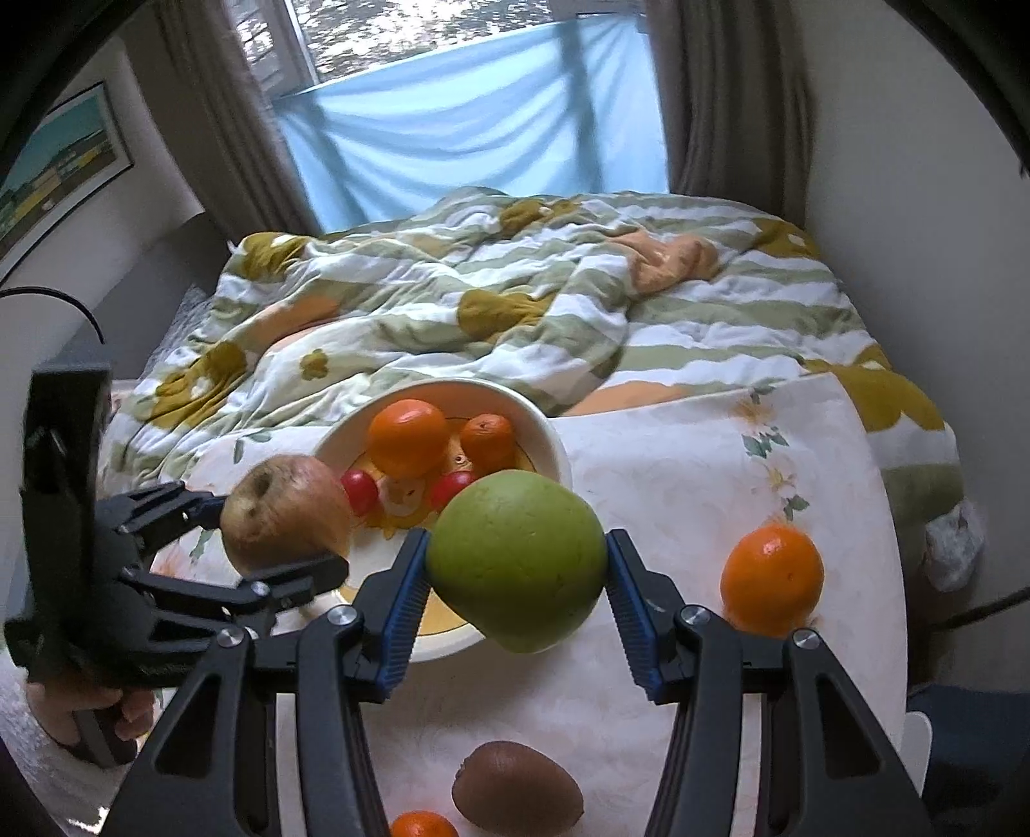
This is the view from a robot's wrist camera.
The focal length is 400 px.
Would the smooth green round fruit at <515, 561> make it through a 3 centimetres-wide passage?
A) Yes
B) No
B) No

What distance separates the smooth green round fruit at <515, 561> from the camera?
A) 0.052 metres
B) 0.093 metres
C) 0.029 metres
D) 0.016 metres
B) 0.093 metres

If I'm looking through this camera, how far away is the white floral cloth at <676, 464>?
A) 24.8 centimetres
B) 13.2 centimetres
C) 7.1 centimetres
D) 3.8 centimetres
A) 24.8 centimetres

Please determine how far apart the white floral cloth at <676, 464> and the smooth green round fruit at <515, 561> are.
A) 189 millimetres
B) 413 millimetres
A) 189 millimetres

